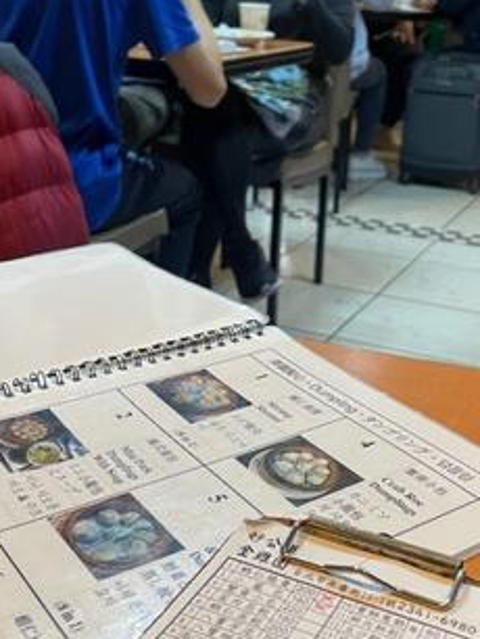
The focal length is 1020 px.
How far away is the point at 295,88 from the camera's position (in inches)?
104

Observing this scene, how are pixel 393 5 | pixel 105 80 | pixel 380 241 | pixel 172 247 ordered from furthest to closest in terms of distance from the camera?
pixel 393 5 > pixel 380 241 > pixel 172 247 > pixel 105 80

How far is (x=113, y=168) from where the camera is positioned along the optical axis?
1.88 m

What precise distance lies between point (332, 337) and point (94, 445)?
7.22ft

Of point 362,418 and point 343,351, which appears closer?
point 362,418

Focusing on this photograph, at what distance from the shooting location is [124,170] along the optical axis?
2.06 metres

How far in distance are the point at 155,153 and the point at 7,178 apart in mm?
1258

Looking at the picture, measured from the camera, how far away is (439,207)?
4132 mm

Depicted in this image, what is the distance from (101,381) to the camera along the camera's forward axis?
0.65 meters

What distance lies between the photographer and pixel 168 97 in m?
2.44

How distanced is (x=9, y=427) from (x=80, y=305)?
0.19m

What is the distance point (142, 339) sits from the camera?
708mm

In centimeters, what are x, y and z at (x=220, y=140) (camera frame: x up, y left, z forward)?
(45, 5, 254)

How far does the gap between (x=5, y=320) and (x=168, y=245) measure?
1.55 m

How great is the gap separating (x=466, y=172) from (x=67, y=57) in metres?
2.87

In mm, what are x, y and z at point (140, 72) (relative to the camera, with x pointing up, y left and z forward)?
(572, 229, 2345)

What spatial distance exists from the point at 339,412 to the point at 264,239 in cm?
296

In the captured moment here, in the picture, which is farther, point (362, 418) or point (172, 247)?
point (172, 247)

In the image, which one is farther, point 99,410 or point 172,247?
point 172,247

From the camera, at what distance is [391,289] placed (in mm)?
3153

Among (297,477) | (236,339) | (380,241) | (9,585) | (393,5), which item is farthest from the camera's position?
(393,5)

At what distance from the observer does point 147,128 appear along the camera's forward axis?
2.36 meters

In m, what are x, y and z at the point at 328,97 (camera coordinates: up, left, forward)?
(0.66, -0.26, 3.01)
